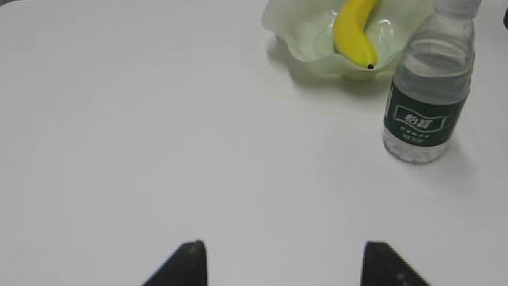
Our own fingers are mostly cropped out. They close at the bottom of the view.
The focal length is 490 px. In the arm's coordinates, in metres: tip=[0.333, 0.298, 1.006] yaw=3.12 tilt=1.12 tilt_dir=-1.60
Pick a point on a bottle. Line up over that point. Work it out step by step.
Bottle: at (433, 84)
Spot straight below the gripper: below the picture
Gap right in the picture ≈ 0.129 m
Gap up in the picture ≈ 0.248 m
Picture right, in the arm's axes = (cos(yaw), sin(yaw)) = (cos(3.12), sin(3.12)) = (-1.000, 0.022)
Picture up, in the arm's axes = (-sin(yaw), cos(yaw)) = (-0.022, -1.000)
Move = gap right × picture right + gap up × picture up = 0.129 × (-1.000, 0.022) + 0.248 × (-0.022, -1.000) = (-0.134, -0.245) m
Target = tip + move = (0.333, 0.298) + (-0.134, -0.245) = (0.199, 0.053) m
Distance to move = √((-0.134)² + (-0.245)²) = 0.279 m
Lined up before moving (within 0.02 m)? 0.279 ≥ 0.02, so no
